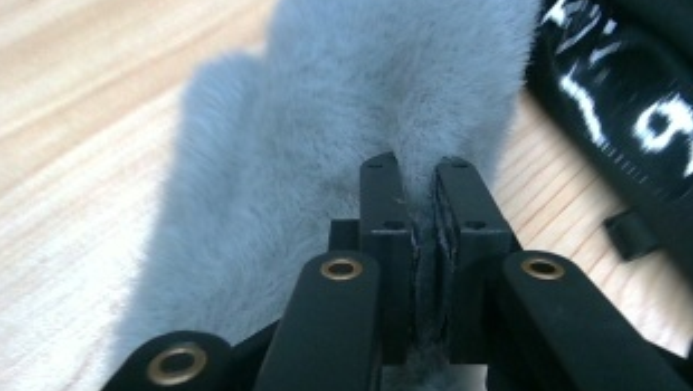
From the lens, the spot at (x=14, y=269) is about 5.7 in away.
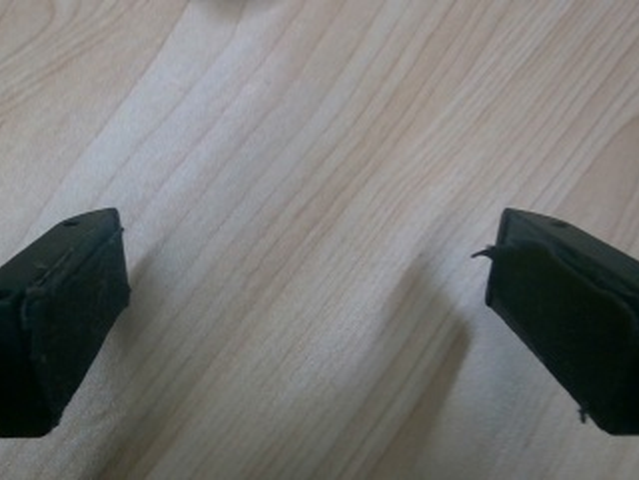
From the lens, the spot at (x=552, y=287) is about 3.3 in away.
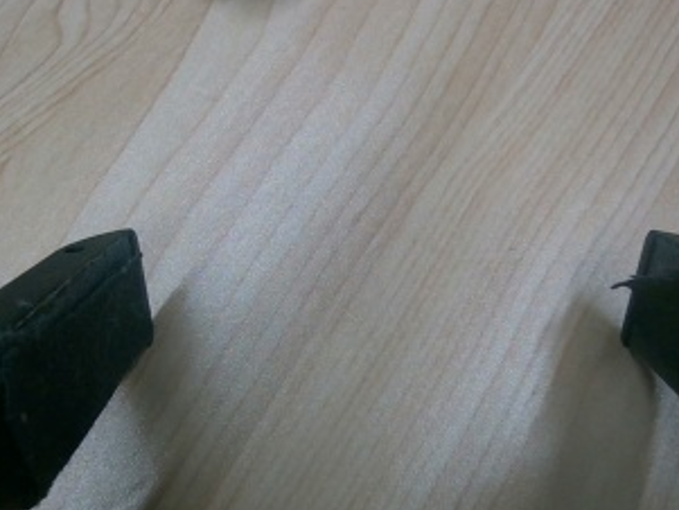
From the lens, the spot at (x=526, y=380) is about 3.6 in away.
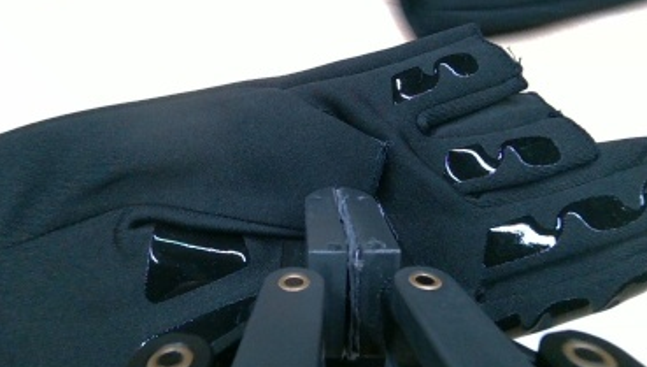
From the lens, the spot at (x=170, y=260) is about 4.4 in away.
